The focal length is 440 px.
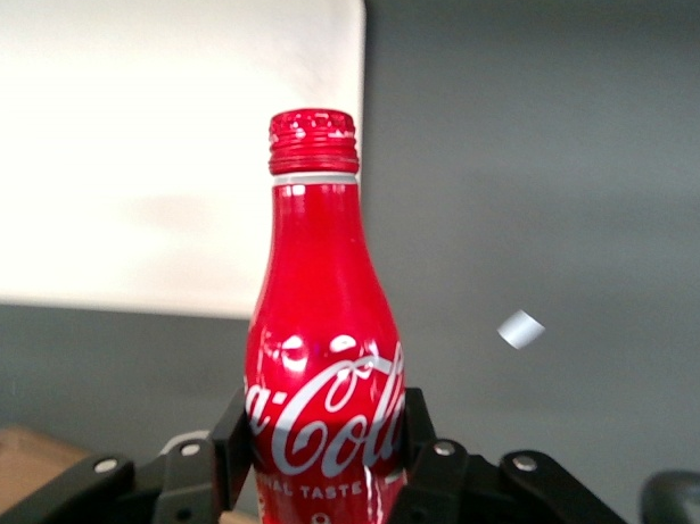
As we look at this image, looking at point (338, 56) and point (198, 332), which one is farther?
point (198, 332)

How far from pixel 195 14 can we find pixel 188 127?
80mm

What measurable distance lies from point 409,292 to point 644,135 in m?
0.209

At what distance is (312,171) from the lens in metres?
0.129

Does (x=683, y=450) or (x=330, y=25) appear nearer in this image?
(x=330, y=25)

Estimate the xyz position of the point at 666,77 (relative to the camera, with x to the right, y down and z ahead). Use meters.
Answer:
(0.223, -0.130, 0.304)

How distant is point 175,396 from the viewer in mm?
406

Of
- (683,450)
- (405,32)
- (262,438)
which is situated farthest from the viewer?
(683,450)

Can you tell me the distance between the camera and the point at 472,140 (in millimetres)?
324

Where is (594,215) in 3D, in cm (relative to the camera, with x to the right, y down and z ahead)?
(18.8, -3.6, 33.4)

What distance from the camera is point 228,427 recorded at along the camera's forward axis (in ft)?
0.399

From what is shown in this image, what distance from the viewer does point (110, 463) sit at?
103mm

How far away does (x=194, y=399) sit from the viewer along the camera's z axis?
405 mm

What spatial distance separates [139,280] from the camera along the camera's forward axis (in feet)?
1.222

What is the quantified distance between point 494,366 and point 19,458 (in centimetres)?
45.7

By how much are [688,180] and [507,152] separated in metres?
0.137

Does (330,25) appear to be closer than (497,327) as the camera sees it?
Yes

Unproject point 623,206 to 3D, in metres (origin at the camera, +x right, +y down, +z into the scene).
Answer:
(0.208, -0.043, 0.331)

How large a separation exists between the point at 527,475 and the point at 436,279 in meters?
0.265

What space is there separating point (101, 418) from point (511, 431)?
1.261ft

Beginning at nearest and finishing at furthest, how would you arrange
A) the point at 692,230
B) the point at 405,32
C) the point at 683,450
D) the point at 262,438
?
the point at 262,438 → the point at 405,32 → the point at 692,230 → the point at 683,450

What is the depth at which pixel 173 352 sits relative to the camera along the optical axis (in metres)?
0.392

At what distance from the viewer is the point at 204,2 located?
1.010ft
